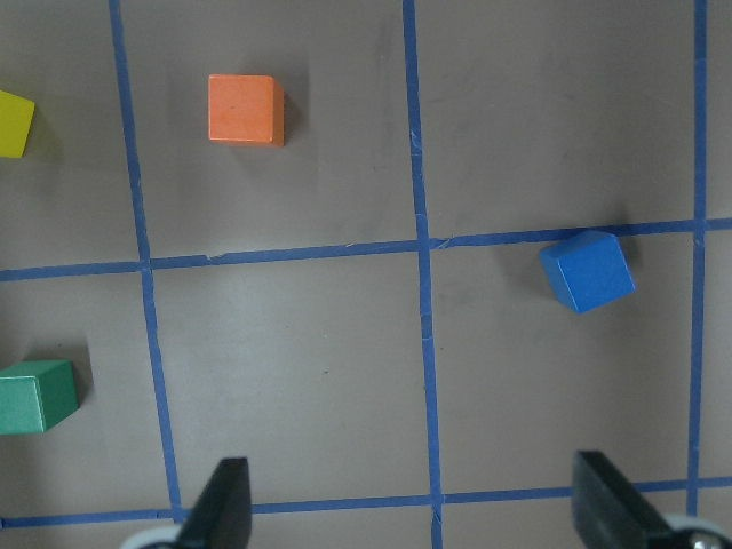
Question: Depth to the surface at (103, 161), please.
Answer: 18.0 inches

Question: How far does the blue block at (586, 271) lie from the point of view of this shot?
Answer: 16.2 inches

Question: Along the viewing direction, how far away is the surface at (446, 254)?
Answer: 18.2 inches

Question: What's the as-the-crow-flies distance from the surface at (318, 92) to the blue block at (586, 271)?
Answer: 10.3 inches

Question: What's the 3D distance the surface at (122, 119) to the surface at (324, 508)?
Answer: 15.5 inches

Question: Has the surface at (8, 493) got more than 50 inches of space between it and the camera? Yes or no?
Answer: No

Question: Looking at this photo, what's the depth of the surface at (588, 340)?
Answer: 18.5 inches

